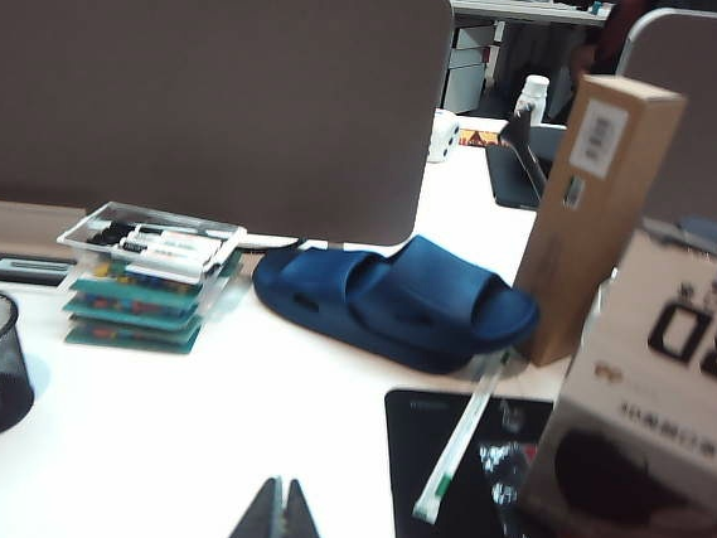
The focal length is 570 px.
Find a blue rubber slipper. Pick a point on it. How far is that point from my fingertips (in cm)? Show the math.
Where the fingertips would meet: at (282, 493), depth ~ 9.6 cm
Blue rubber slipper: at (420, 306), depth ~ 56.4 cm
Ahead = object depth - fingertip depth = 56.4 - 9.6 = 46.8 cm
Right of the fingertips ~ 9.2 cm
Down from the fingertips ~ -0.1 cm
Total distance = sqrt(ahead**2 + right**2 + down**2) = sqrt(46.8**2 + 9.2**2 + (-0.1)**2) = 47.7 cm
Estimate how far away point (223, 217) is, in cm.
76.0
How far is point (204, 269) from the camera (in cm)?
60.0
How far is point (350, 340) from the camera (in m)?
0.62
